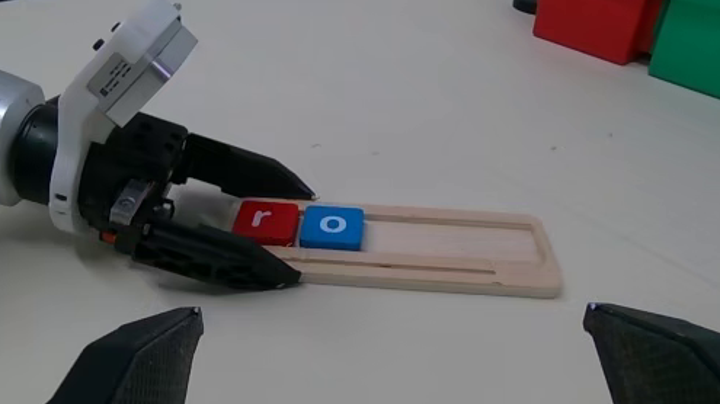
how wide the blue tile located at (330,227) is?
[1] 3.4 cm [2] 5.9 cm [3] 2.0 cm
1
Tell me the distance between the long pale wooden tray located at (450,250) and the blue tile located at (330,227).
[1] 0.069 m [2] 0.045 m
1
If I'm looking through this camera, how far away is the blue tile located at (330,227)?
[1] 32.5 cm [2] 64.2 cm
1
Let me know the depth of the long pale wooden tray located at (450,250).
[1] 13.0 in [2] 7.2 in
1
